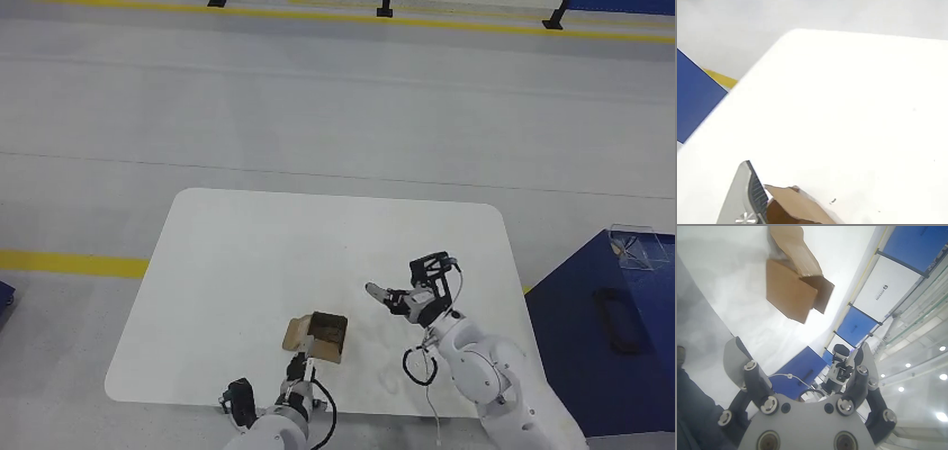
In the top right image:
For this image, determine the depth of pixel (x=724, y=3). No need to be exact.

I'd say 4145 millimetres.

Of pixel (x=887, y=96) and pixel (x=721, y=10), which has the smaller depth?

Pixel (x=887, y=96), it seems.

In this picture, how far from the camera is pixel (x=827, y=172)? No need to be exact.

It's 374 millimetres away.

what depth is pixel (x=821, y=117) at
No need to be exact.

Looks like 464 millimetres.

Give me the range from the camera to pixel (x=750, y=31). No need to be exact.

About 2913 millimetres from the camera.

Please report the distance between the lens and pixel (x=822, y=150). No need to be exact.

Roughly 410 millimetres.

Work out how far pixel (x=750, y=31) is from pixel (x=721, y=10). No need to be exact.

It comes to 1404 millimetres.

